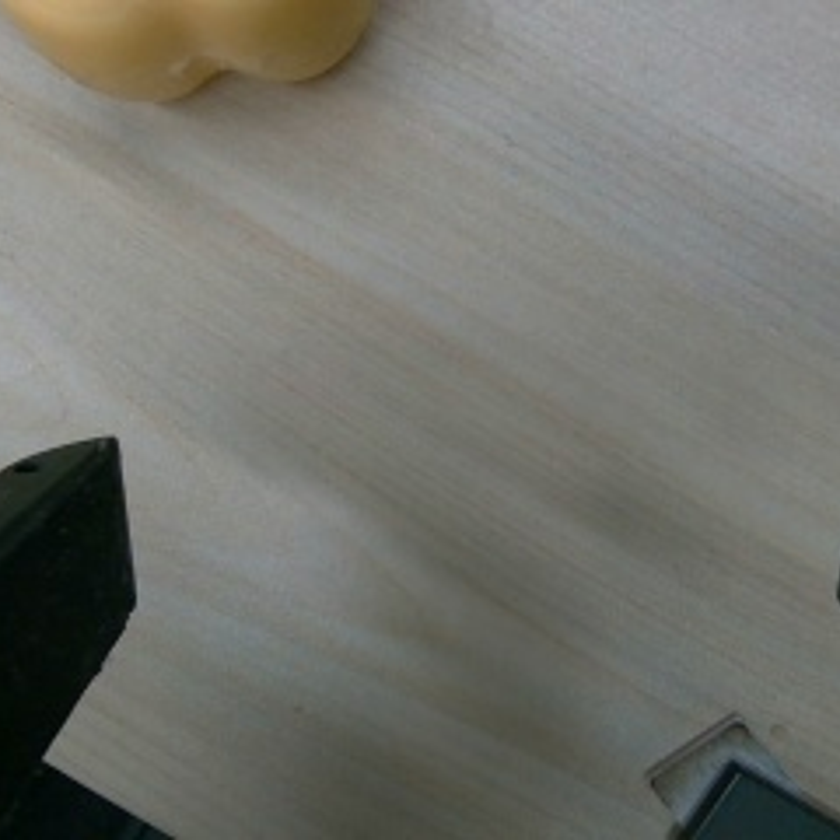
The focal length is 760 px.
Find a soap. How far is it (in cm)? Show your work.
Position in the image: (138, 47)
Endpoints: (40, 50), (348, 50)
Apparent size = 348 - 40 = 308 px
Actual size ≈ 4.2 cm
Distance from the camera = focal length · actual size / apparent size = 760 · 4.2 / 308 = 10.4 cm
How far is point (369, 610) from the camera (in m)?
0.137
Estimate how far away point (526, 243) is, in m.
0.127
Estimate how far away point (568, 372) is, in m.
0.129
